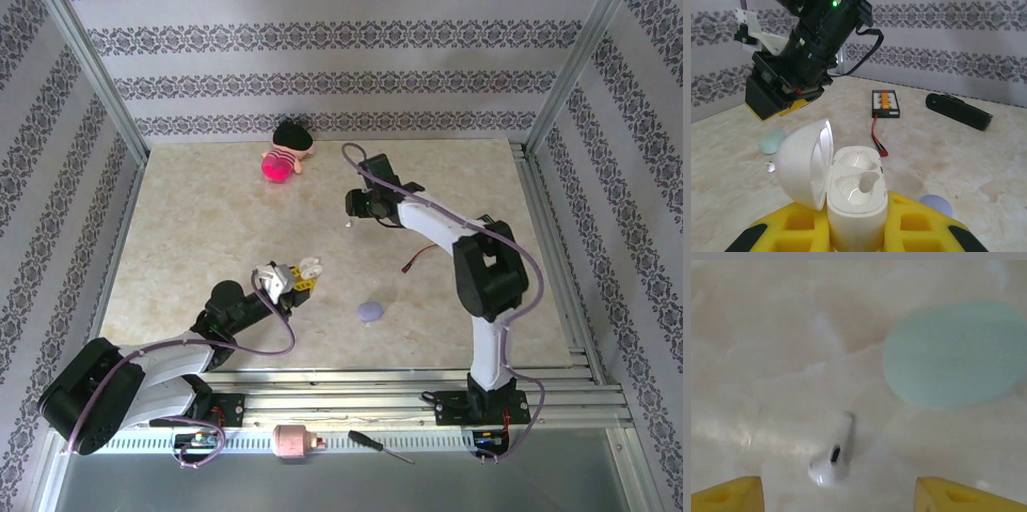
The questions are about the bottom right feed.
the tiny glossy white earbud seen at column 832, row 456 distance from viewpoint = 177 mm
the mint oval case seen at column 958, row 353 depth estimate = 159 mm
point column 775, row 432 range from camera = 194 mm
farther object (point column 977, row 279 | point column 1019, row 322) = point column 977, row 279
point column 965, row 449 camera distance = 180 mm
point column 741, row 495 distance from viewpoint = 80 mm
